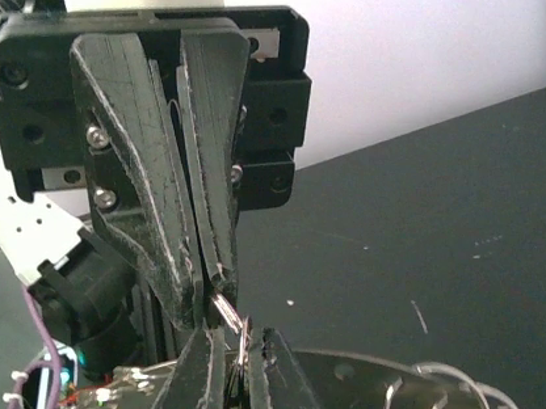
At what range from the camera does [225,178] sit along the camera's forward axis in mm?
113

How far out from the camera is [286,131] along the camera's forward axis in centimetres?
18.0

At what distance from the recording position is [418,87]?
2.737ft

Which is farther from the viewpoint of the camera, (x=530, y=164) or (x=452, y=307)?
(x=530, y=164)

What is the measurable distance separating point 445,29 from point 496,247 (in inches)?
15.14

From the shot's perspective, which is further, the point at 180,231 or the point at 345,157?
the point at 345,157

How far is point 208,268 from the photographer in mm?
101

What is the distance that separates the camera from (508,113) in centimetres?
77.9

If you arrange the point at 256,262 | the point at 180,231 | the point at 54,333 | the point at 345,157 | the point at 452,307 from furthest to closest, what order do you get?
1. the point at 345,157
2. the point at 256,262
3. the point at 452,307
4. the point at 54,333
5. the point at 180,231

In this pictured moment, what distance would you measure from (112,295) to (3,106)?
0.34m

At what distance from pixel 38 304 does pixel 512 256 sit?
1.571 ft

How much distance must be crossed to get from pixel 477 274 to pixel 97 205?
18.73 inches

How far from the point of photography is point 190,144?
11.7cm

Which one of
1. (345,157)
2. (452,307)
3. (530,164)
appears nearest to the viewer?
(452,307)

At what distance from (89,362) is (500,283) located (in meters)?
0.41

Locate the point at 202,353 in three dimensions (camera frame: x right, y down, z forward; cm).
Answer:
(-1.1, 2.3, 8.1)

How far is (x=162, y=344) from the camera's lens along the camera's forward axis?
539 millimetres

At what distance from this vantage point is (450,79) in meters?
0.84

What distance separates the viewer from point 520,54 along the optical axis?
2.808 feet

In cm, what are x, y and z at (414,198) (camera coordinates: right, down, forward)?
(17.5, -0.8, 66.4)

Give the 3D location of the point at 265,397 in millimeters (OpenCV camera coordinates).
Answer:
(-1, 26, 71)

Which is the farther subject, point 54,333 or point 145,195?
point 54,333

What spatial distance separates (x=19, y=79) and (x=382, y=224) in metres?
0.54
